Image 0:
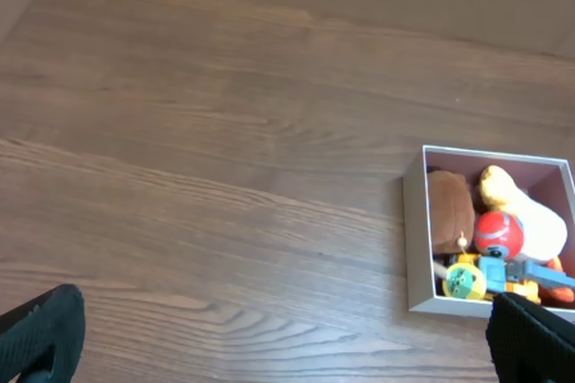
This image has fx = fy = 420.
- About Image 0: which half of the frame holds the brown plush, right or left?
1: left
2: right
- 2: right
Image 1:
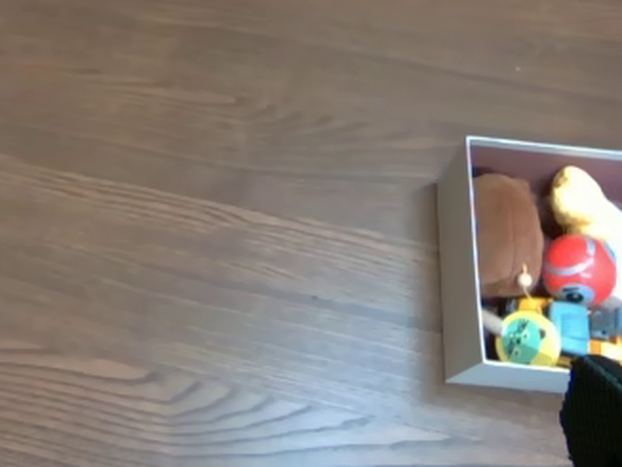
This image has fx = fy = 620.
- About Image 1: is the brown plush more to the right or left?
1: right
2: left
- 1: right
